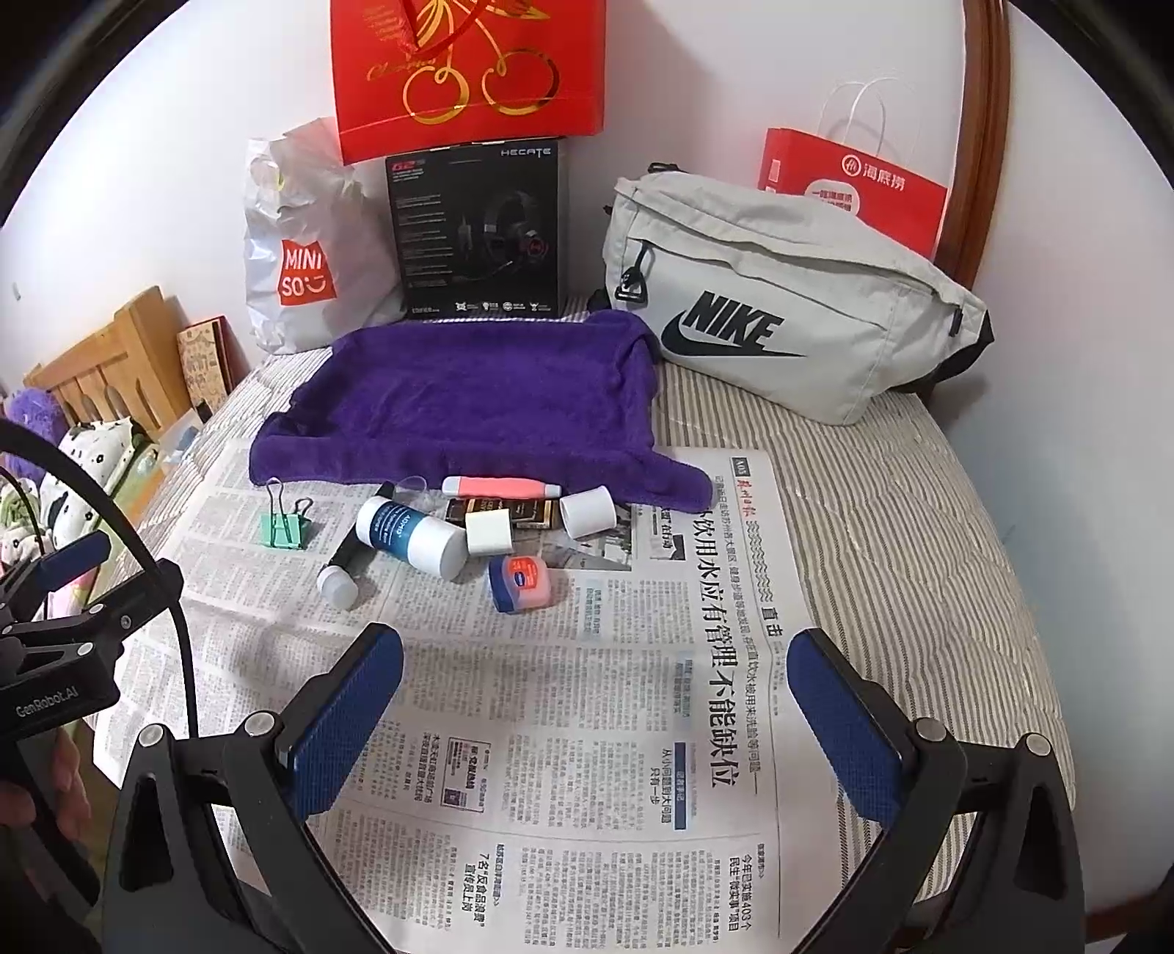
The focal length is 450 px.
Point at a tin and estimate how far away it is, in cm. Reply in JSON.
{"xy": [519, 582], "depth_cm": 26.2}
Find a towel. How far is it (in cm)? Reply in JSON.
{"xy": [470, 401], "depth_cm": 40.9}
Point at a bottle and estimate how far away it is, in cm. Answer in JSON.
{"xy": [412, 538], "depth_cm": 26.6}
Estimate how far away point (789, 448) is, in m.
0.38
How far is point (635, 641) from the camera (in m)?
0.25
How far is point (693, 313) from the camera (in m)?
0.41
